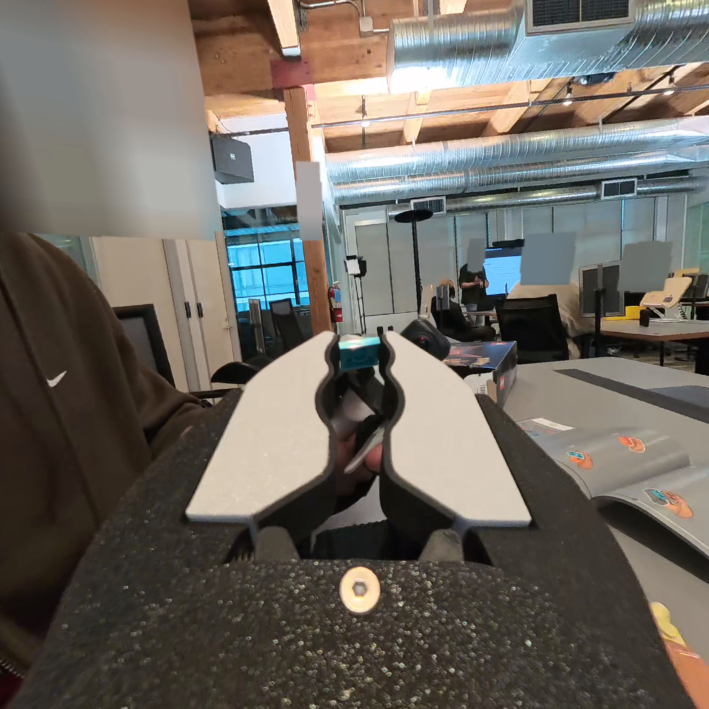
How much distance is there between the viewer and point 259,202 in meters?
4.247

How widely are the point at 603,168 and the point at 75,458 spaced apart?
6349 millimetres

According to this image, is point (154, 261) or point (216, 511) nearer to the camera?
point (216, 511)

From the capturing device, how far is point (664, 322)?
93.17 inches

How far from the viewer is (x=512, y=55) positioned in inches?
87.89

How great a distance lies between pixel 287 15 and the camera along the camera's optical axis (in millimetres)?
2378

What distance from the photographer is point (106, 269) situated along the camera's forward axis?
227.8 cm

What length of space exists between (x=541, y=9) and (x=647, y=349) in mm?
4141

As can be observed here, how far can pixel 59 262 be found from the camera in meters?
0.301

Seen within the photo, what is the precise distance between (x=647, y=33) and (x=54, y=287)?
11.576 feet

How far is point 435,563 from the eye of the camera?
54mm

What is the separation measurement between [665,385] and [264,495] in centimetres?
72.2

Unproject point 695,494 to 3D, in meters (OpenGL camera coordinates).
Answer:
(0.243, -0.101, -0.232)

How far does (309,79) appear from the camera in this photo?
280.0 centimetres

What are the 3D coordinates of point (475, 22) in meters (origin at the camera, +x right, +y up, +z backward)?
(0.782, 2.135, -2.159)

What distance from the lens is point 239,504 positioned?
66 mm

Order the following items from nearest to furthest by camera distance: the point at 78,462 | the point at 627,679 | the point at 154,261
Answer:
the point at 627,679 < the point at 78,462 < the point at 154,261

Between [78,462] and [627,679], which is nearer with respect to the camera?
[627,679]

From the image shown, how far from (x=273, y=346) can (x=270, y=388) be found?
3.427 meters

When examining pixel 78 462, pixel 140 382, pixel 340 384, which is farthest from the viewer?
pixel 140 382

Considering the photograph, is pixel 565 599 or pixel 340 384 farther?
pixel 340 384

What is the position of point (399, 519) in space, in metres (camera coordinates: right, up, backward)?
(0.010, -0.037, -0.074)

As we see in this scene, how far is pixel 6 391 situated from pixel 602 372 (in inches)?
34.00
